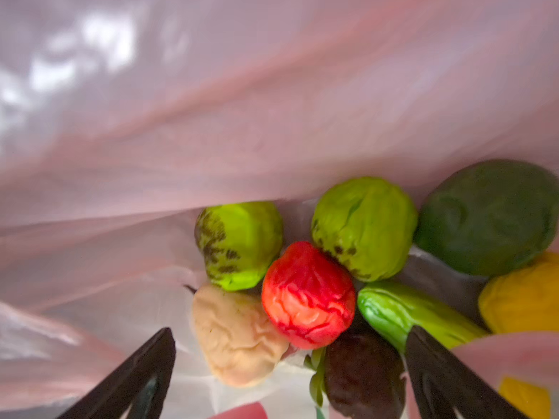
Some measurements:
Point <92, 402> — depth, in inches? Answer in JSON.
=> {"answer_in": 2.5}
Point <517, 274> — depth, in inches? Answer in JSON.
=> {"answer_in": 5.7}
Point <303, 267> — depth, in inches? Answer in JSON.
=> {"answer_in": 6.6}
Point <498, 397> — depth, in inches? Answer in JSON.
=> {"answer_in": 2.4}
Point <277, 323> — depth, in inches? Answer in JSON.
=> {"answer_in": 6.7}
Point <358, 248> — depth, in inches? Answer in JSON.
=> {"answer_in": 6.2}
